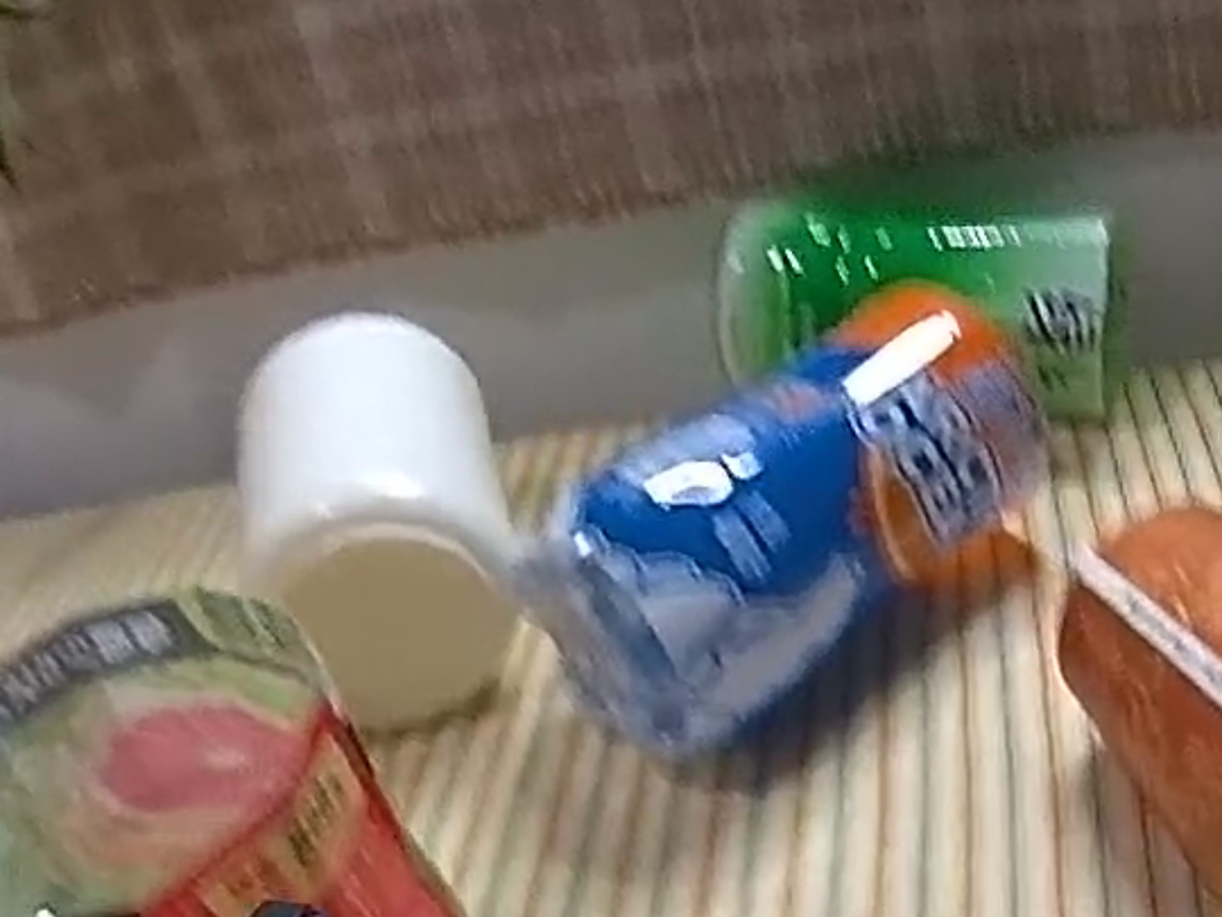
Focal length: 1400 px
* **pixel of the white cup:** <374, 524>
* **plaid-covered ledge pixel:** <612, 10>
